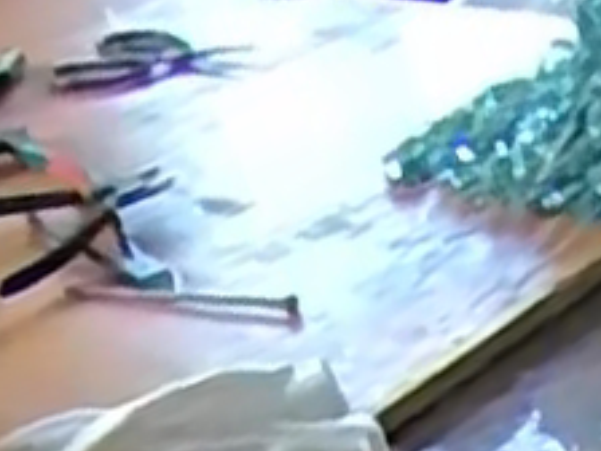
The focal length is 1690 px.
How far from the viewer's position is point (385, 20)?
131.8 centimetres

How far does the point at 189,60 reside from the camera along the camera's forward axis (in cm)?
126.3

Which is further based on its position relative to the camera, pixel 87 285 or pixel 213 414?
pixel 87 285

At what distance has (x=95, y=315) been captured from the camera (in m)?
0.925

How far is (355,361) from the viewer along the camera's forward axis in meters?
0.811

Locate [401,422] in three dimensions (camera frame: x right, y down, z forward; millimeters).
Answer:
(46, 90, 772)

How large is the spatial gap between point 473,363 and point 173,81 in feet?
1.595

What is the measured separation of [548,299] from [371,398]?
124 millimetres

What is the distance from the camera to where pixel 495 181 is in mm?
956

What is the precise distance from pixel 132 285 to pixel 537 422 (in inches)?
10.53

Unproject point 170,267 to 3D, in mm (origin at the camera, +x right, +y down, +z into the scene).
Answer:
(-70, 23, 934)

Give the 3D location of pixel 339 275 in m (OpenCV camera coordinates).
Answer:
(0.021, 0.027, 0.912)

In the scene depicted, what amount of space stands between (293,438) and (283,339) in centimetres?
10.9

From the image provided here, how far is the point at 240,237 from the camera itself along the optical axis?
0.948 m

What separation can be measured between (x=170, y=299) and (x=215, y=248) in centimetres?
4.4

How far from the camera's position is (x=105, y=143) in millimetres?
1172

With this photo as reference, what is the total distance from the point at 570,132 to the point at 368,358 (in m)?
0.190

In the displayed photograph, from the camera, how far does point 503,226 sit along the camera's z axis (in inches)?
36.29

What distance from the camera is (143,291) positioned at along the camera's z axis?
0.927 metres
